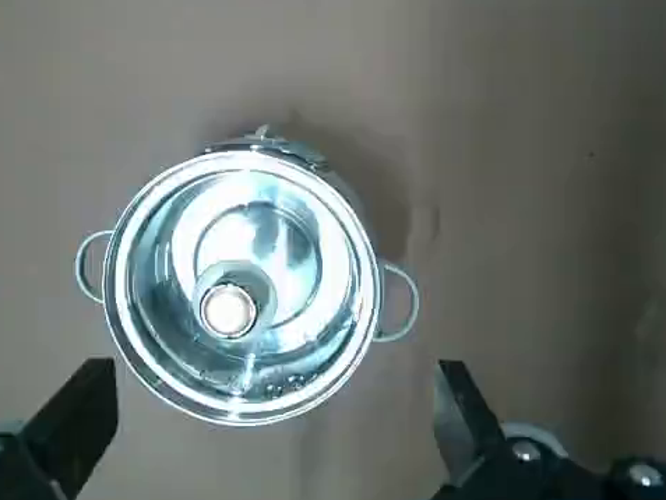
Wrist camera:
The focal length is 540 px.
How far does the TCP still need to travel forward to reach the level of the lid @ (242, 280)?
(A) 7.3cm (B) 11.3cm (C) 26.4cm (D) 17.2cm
C
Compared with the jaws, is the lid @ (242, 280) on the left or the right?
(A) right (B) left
B
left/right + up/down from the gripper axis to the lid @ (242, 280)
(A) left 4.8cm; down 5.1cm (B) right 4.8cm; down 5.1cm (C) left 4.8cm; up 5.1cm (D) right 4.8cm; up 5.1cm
A
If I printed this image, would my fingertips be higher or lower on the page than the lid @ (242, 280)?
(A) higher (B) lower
B
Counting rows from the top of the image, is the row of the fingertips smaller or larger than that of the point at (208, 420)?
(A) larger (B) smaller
B
